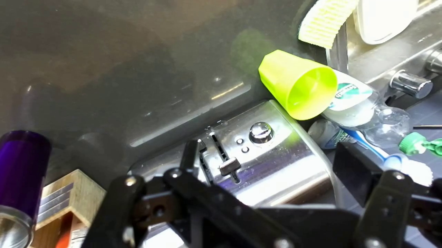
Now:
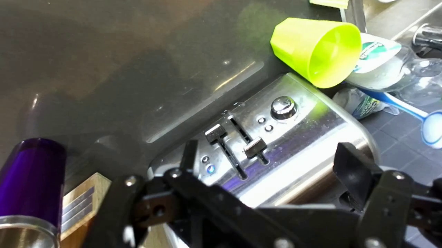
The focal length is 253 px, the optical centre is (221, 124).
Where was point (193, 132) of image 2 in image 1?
[176, 142]
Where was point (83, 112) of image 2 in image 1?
[73, 111]
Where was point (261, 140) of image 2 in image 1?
[236, 160]
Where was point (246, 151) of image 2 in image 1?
[221, 169]
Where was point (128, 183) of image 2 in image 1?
on the gripper
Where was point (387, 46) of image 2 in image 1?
[360, 89]
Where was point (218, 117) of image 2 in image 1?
[201, 132]
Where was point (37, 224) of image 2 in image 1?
[14, 215]
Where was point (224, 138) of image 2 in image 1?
[203, 153]
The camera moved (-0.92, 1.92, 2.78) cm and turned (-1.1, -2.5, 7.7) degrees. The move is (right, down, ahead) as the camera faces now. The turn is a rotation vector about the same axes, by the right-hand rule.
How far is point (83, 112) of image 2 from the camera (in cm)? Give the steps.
Match in image 1: (73, 111)
Lens distortion: small
Without the rotation = (73, 111) rotated by (1.1, 2.5, -7.7) degrees = (87, 125)
Disparity in y = 125 - 112 = 13 px
Pixels from centre = 125 - 124 = 1 px
Depth = (focal length · move down - pixels from centre · move ahead) / disparity = (253 · 1.92 - 1 · 2.78) / 13 = (485.76 - 2.78) / 13 = 482.98 / 13 = 37.2 cm
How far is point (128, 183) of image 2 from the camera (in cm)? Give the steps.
Match in image 1: it moves with the camera, so can't triangulate
Depth ≈ 10.4 cm
